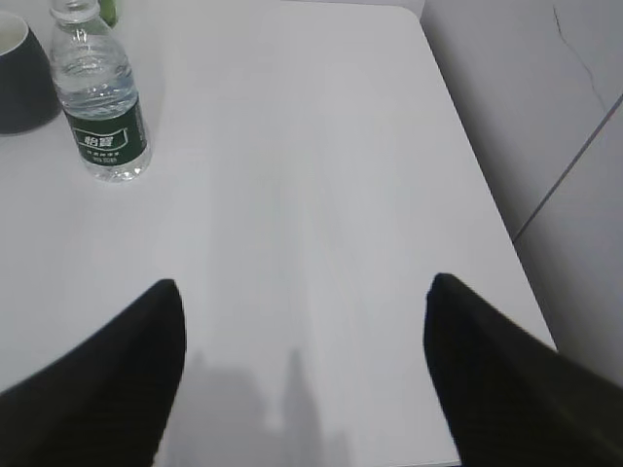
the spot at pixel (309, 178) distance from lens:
44 cm
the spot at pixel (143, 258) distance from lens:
37 cm
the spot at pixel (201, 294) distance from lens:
36 cm
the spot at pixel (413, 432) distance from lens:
30 cm
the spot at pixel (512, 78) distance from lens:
48 cm
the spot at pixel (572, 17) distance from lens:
39 cm
